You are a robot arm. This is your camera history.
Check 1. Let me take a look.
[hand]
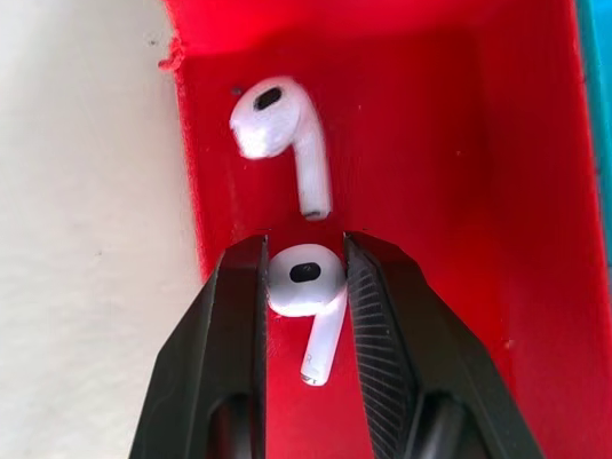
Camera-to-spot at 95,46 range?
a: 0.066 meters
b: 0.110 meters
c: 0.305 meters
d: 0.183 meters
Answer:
b
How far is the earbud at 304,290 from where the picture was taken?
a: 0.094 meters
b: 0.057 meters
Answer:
a
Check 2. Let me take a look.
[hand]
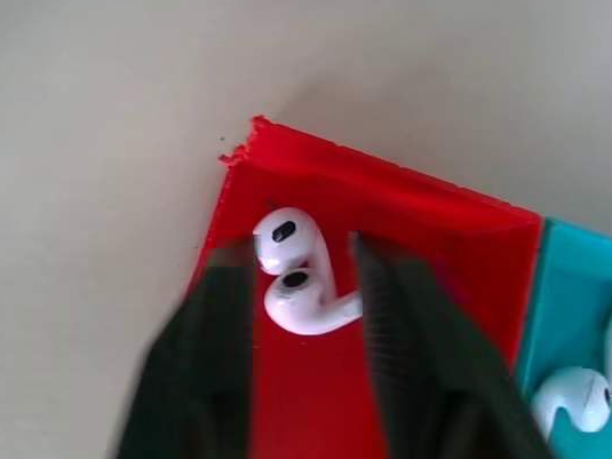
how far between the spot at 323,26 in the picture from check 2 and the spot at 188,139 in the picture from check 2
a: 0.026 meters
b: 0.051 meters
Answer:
b
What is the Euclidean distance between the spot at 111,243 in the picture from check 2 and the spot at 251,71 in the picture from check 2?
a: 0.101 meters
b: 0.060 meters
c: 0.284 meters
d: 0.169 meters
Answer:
b
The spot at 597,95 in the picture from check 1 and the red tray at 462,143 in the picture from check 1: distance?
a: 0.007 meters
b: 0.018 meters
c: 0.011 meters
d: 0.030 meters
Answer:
d
